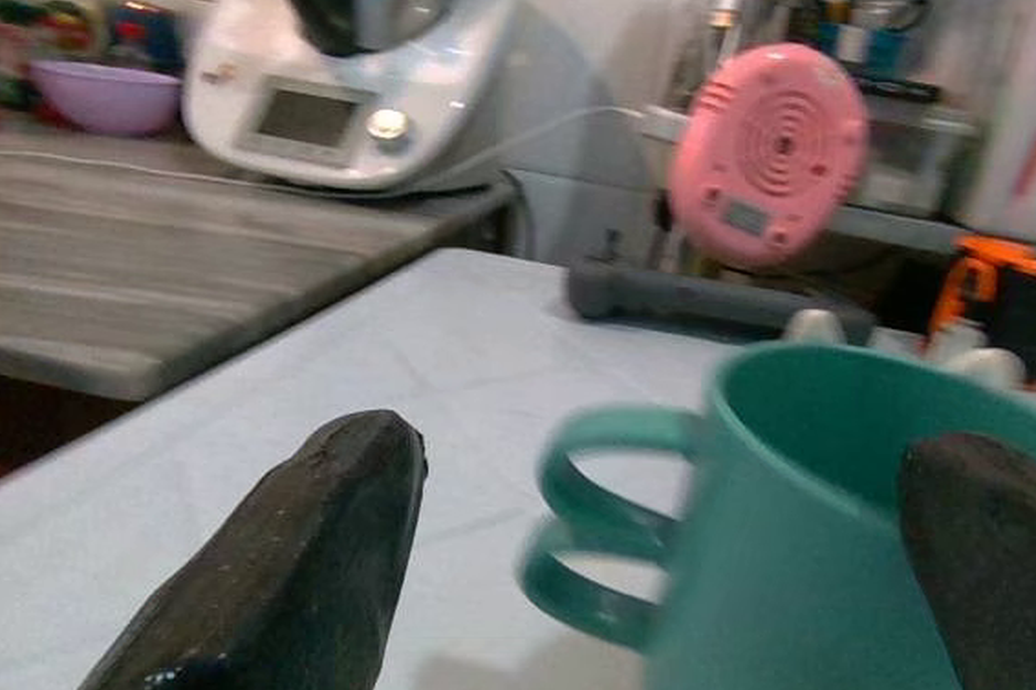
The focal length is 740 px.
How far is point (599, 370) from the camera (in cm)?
40.8
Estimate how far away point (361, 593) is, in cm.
7.7
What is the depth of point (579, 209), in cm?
95.1
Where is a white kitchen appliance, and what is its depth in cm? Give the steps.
Location: (346, 81)
Edge pixels: (185, 85), (485, 85)
Size in the image = 485 − 185 = 300 px
Actual size ≈ 29.5 cm
Distance from the camera = focal length × actual size ÷ size in the image = 740 × 29.5 ÷ 300 = 72.8 cm
